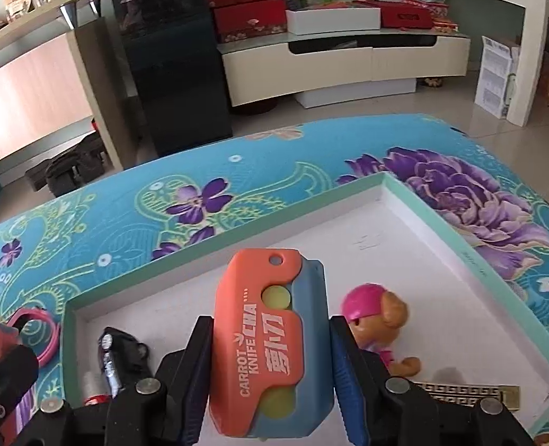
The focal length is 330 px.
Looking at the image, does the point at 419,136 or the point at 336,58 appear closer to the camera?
the point at 419,136

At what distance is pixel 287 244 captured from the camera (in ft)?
0.85

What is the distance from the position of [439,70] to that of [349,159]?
1510 millimetres

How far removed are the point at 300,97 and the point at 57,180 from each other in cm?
107.7

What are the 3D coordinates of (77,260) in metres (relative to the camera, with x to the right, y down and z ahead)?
(-0.193, 0.035, 0.275)

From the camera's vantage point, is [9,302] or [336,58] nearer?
[9,302]

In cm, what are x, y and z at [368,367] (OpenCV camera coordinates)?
(2.7, 4.1, 8.4)

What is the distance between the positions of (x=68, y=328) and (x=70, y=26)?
0.89m

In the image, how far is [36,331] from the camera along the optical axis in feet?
0.74

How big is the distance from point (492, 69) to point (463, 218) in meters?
1.52

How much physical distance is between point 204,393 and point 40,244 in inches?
12.63

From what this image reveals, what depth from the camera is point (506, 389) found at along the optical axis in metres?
0.13

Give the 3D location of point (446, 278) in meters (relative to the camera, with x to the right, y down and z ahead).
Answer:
(0.131, 0.041, 0.220)

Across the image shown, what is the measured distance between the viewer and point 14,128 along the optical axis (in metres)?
1.05

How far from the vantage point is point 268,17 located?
3.894 ft

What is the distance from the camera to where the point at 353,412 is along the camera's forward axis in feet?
0.24

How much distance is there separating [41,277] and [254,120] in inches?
48.43

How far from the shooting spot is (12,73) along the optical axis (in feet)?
2.97

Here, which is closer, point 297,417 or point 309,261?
point 297,417

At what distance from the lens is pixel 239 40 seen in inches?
47.54

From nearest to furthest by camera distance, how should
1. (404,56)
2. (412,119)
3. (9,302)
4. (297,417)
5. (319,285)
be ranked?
(297,417) < (319,285) < (9,302) < (412,119) < (404,56)

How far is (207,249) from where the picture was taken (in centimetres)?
24.1

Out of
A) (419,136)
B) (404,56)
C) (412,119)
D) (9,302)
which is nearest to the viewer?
(9,302)
